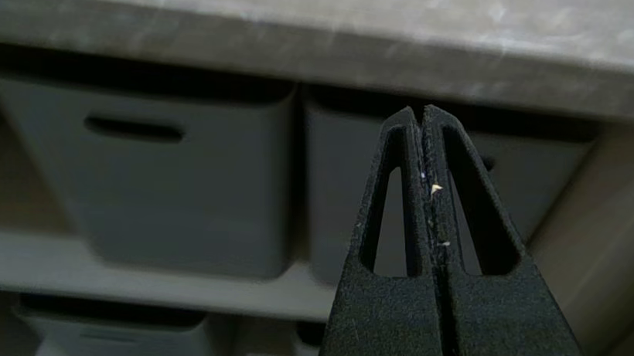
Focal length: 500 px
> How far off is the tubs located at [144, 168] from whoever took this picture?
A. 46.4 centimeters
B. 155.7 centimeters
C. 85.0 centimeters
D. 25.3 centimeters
A. 46.4 centimeters
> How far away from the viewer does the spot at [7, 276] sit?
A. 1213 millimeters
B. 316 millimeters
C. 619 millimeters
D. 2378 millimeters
C. 619 millimeters
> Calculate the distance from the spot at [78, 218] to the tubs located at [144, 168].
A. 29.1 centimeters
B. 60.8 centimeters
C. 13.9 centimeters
C. 13.9 centimeters
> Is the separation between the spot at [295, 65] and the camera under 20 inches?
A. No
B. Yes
B. Yes
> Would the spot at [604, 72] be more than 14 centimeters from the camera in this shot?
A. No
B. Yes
B. Yes
